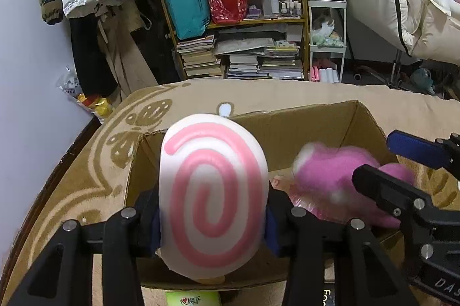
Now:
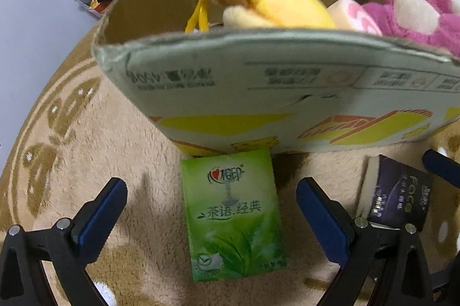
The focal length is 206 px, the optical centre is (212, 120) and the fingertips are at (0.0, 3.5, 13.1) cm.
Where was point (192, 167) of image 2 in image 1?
[172, 296]
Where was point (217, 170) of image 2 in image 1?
[185, 298]
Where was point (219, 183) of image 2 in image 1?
[187, 304]
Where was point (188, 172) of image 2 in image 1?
[170, 298]
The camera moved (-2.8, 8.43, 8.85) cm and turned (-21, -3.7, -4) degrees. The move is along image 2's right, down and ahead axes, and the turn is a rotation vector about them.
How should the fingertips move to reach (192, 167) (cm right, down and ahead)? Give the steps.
In image 1: (172, 296)
Lens distortion: too large to triangulate
Depth: about 11.6 cm
Right of the camera = (x - centre x) * depth / focal length = (192 - 212) * 11.6 / 206 = -1.1 cm
Down from the camera = (y - centre y) * depth / focal length = (167 - 120) * 11.6 / 206 = 2.6 cm
From the fingertips = (right, down, depth) - fingertips = (-1.1, 2.6, 11.6) - (0.0, 3.5, 13.1) = (-1.1, -0.9, -1.5) cm
Between the fingers? maybe
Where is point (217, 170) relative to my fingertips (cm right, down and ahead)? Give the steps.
In image 1: (185, 298)
Lens distortion: too large to triangulate
Depth: about 11.2 cm
Right of the camera = (x - centre x) * depth / focal length = (217 - 212) * 11.2 / 206 = 0.3 cm
Down from the camera = (y - centre y) * depth / focal length = (170 - 120) * 11.2 / 206 = 2.7 cm
From the fingertips = (right, down, depth) - fingertips = (0.3, 2.7, 11.2) - (0.0, 3.5, 13.1) = (0.3, -0.8, -1.9) cm
Between the fingers? maybe
